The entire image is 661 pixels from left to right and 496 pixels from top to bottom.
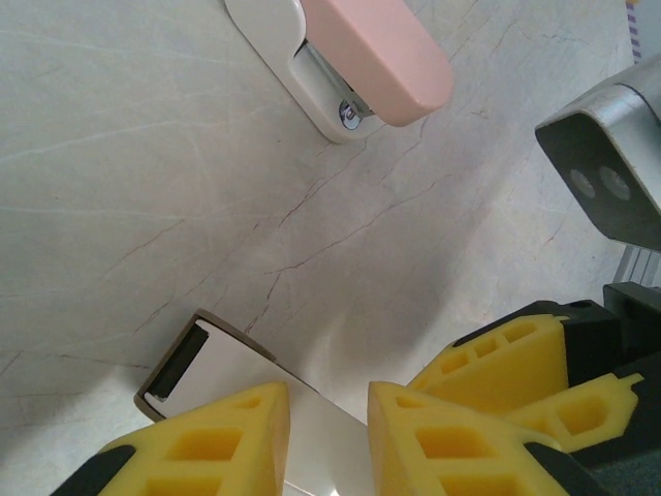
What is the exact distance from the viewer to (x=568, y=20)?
0.272 m

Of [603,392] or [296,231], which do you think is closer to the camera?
[603,392]

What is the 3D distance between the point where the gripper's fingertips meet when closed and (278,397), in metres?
0.017

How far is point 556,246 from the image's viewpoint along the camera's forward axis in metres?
0.275

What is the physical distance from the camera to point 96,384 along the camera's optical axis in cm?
10.1

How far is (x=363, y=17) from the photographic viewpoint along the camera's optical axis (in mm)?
104

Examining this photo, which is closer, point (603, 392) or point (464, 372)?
point (603, 392)

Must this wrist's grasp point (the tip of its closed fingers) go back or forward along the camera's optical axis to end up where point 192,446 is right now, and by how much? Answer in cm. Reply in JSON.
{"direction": "back", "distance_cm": 2.3}

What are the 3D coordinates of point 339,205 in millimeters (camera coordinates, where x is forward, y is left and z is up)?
(149, -5, 16)

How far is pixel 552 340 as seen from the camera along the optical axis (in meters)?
0.124

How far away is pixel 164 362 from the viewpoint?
9.8 cm

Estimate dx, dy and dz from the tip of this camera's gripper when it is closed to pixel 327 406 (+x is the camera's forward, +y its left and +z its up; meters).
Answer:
(0.009, 0.000, -0.004)

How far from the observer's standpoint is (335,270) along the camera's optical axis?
0.149 metres

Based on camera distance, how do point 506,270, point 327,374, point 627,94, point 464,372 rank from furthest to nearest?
point 506,270 > point 327,374 > point 464,372 > point 627,94

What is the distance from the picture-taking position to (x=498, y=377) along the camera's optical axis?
0.419 feet

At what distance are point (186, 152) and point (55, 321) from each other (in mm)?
54

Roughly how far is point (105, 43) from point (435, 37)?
139 millimetres

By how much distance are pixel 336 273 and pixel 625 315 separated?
93mm

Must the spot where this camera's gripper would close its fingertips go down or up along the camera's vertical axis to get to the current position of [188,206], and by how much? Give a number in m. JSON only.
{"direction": "up", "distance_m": 0.047}

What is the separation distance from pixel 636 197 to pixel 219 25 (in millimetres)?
119

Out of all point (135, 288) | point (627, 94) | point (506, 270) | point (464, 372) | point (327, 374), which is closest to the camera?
point (627, 94)

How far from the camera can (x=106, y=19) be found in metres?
0.098

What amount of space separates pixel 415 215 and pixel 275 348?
0.085 metres

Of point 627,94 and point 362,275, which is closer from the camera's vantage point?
point 627,94

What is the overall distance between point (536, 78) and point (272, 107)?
0.196 meters

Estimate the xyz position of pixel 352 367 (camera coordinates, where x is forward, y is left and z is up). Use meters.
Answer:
(0.158, -0.011, -0.046)

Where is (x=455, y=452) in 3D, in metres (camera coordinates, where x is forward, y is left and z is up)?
(0.071, -0.023, -0.036)
